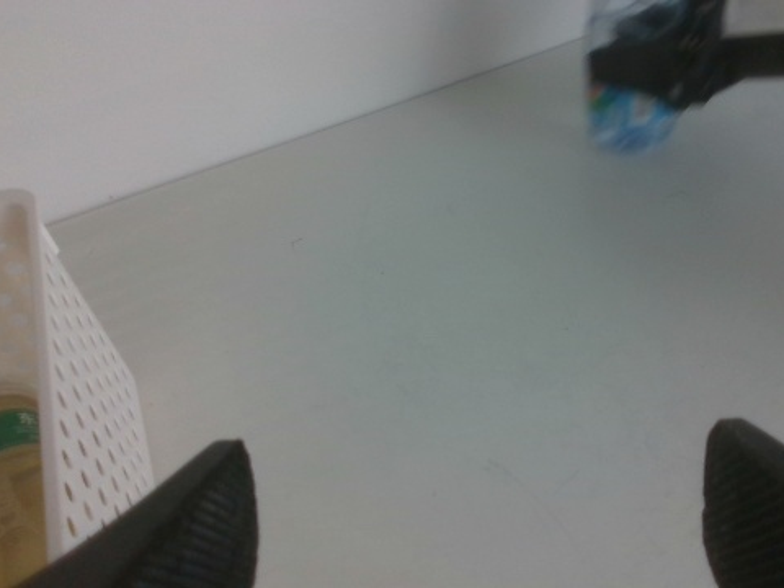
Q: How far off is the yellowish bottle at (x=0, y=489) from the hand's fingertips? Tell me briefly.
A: roughly 13.3in
